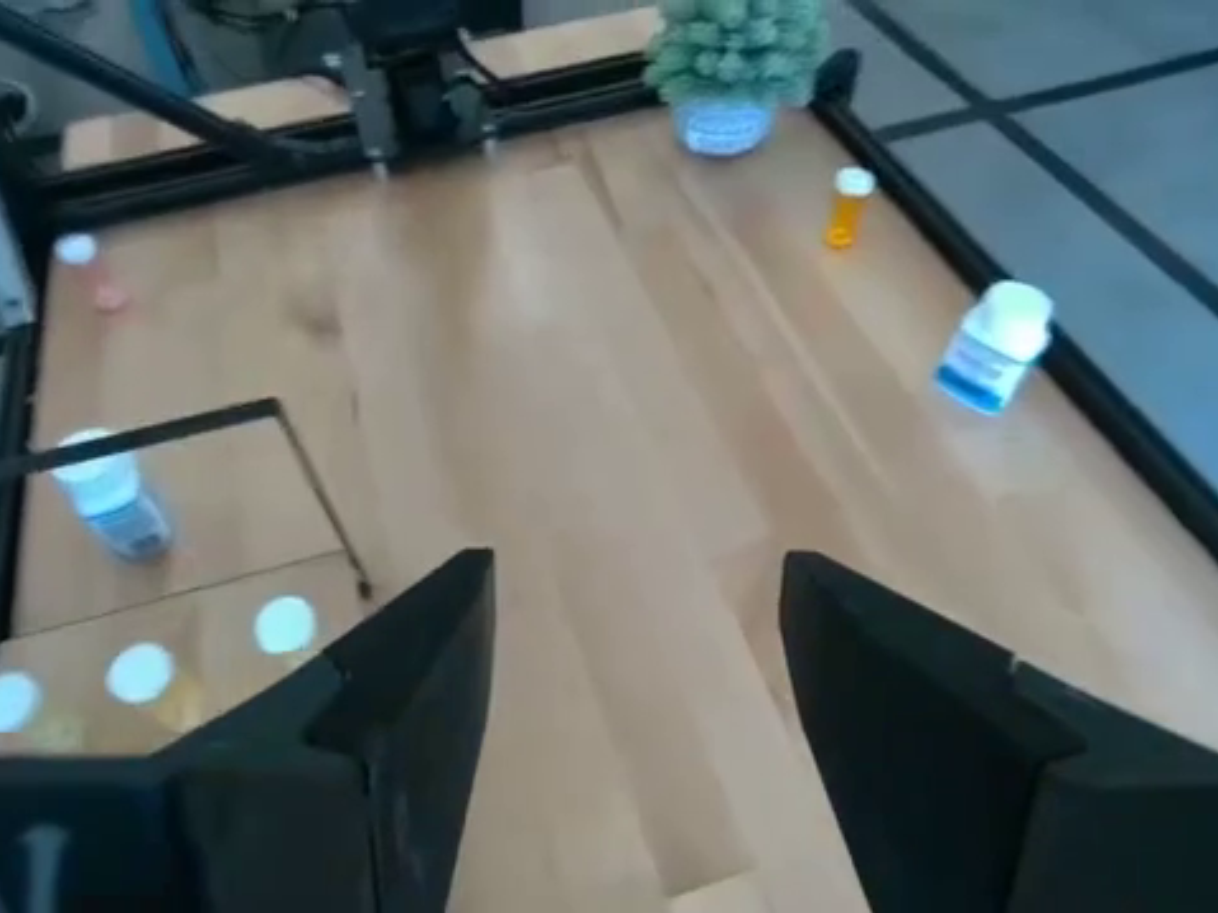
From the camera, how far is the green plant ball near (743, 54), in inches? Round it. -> Around 26 inches.
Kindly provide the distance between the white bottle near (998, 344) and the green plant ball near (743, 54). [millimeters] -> Just about 316 millimeters.
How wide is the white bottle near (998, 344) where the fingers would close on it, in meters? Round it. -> Probably around 0.05 meters.
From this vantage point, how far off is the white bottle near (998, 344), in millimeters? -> Around 531 millimeters.
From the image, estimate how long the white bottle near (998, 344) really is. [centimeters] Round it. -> Around 9 centimeters long.
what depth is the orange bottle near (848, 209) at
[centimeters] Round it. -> The camera is 65 centimeters from the orange bottle near (848, 209).
